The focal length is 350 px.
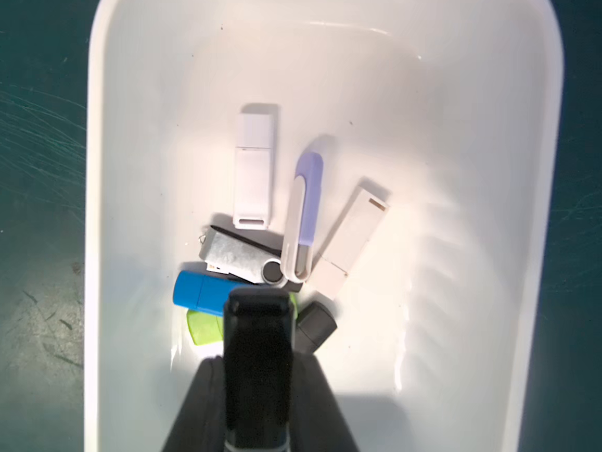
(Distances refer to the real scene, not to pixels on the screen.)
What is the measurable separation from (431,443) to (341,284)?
8.3 centimetres

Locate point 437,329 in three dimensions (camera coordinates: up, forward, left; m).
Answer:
(-0.048, 0.202, -0.068)

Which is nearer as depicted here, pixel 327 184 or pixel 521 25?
pixel 521 25

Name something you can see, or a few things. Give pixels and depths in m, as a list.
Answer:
- dark grey stick (317, 321): 0.202 m
- white capped stick (254, 168): 0.185 m
- blue stick (198, 294): 0.181 m
- lilac-and-white swivel stick (303, 216): 0.195 m
- silver metal swivel stick (241, 256): 0.188 m
- storage box (338, 22): 0.177 m

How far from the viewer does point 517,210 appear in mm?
156

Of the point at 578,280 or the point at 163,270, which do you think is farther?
the point at 578,280

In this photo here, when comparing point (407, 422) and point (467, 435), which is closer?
point (467, 435)

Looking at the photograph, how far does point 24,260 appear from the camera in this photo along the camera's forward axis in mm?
177

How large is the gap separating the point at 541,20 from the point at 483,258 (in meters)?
0.090

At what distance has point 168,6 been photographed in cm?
13.2

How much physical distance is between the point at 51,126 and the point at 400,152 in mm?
190

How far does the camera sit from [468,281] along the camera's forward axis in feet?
0.600

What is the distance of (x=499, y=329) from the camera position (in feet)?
0.545

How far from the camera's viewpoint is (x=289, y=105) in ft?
0.599

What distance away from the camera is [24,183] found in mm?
169

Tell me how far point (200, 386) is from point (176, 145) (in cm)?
12.5

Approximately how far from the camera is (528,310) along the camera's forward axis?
0.154 meters

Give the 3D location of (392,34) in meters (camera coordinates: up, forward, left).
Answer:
(0.092, 0.182, -0.046)
